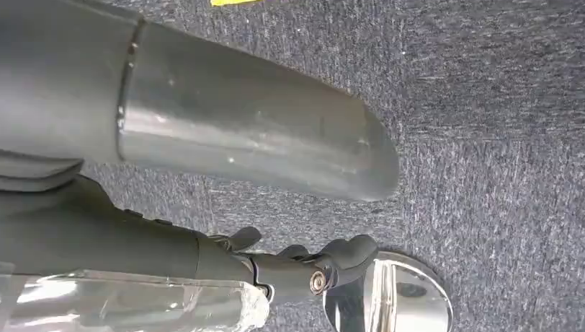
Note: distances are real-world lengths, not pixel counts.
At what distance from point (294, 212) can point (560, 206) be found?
0.52 m

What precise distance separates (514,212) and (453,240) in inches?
4.91

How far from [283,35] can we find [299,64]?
6.3cm

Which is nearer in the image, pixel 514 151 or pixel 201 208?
pixel 514 151

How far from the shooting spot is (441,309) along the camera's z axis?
68.5 centimetres

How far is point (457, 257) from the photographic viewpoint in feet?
2.15

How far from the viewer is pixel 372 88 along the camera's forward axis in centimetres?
59.0

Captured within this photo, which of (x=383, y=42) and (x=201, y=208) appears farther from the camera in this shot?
(x=201, y=208)

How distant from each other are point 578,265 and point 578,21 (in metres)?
0.44

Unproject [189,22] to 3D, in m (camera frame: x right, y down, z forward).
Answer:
(-0.215, -0.298, 0.651)

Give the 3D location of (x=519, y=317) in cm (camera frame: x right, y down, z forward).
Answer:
(49.1, 32.7, 66.0)

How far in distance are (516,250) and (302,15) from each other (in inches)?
24.44

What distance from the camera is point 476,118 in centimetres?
55.4

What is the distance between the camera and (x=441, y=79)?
1.804 feet

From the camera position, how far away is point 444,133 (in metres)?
0.58

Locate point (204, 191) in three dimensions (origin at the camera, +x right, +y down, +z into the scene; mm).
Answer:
(-224, 66, 797)

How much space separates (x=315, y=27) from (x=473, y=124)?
0.34 meters

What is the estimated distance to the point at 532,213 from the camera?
1.905 feet

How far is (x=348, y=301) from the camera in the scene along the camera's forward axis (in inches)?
29.07

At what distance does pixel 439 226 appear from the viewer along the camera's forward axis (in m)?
0.64
